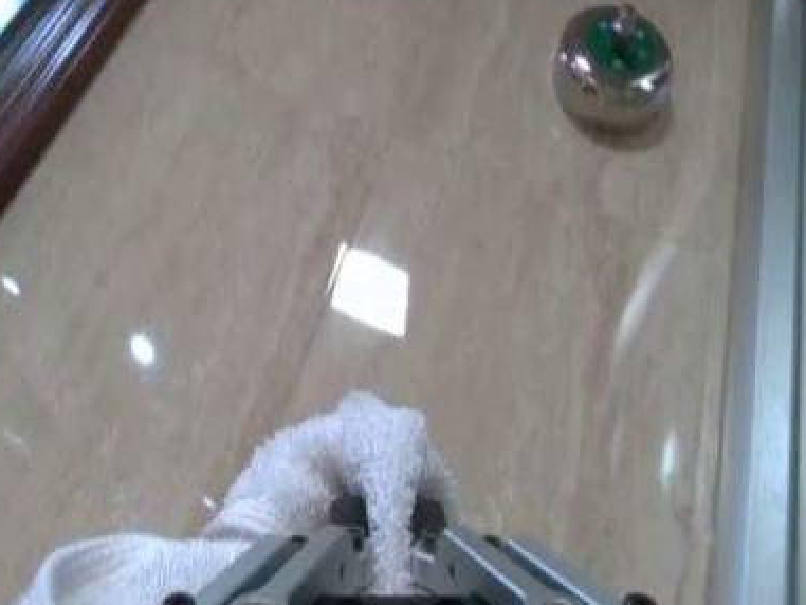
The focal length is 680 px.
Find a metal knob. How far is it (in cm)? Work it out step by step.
Position in the image: (614, 64)
Endpoints: (555, 68), (671, 68)
Apparent size = 671 - 555 = 116 px
Physical size: about 8.9 cm
Distance = focal length * physical size / apparent size = 680 * 8.9 / 116 = 52.2 cm
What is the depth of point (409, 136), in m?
0.54
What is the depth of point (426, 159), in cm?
52.5
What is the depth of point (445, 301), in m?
0.47
